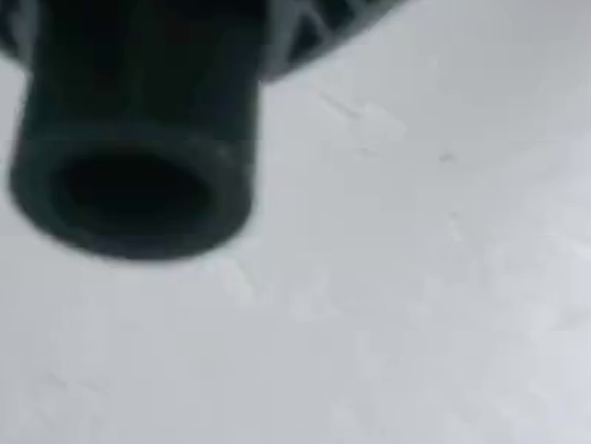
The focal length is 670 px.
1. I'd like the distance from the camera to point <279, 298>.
I'd say 27.3cm.
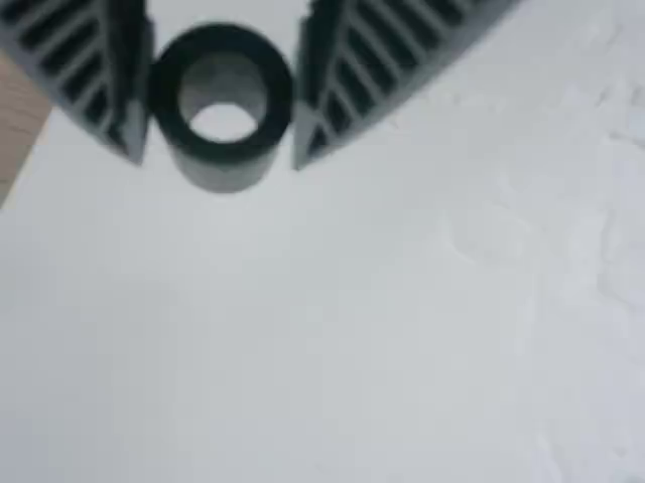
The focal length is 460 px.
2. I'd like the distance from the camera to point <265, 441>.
I'd say 22.2cm.
